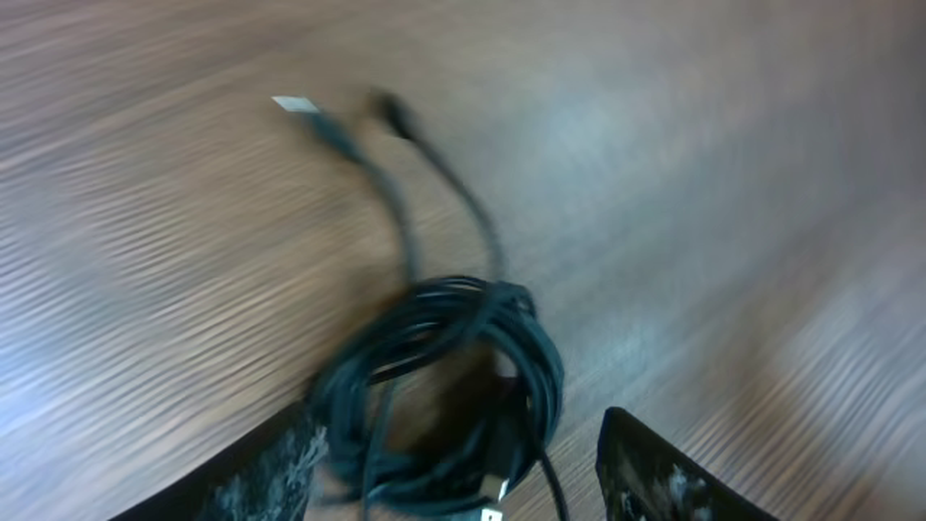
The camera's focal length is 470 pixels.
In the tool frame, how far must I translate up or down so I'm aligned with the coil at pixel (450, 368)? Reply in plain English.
In the end effector's frame, the vertical correction needed to align with the coil at pixel (450, 368) is 4.6 cm down.
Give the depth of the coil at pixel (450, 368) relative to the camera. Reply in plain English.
The coil at pixel (450, 368) has a depth from the camera of 18.3 cm.
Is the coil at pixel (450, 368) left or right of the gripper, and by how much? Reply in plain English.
Measured left/right from the fingertips, the coil at pixel (450, 368) sits 0.4 cm left.
